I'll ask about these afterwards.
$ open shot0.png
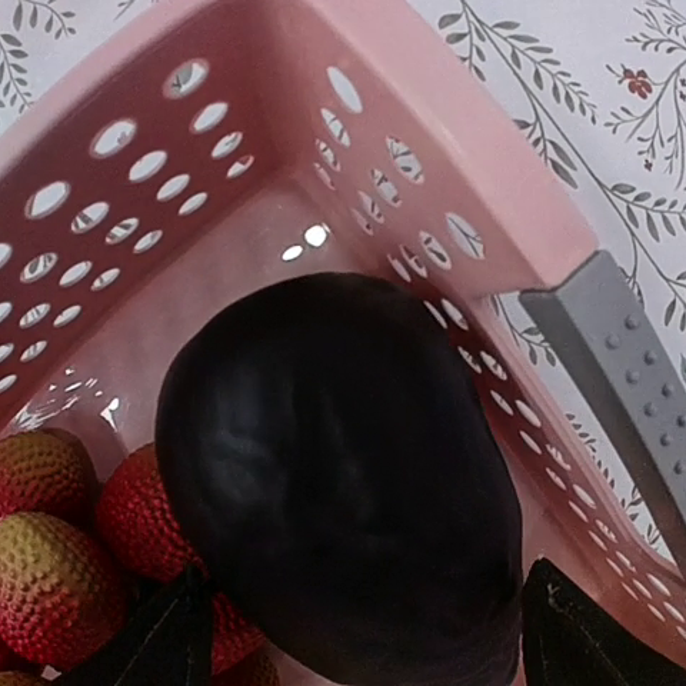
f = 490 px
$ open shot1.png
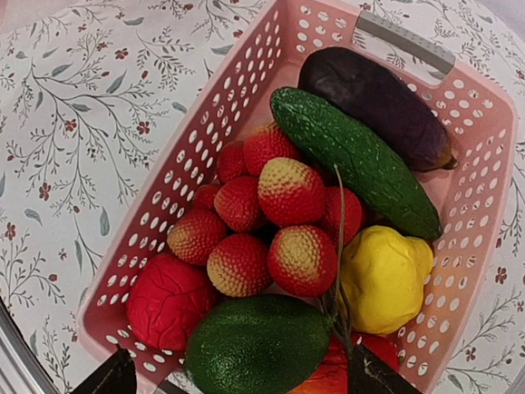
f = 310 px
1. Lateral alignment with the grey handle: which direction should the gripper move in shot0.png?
right
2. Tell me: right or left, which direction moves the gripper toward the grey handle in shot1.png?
right
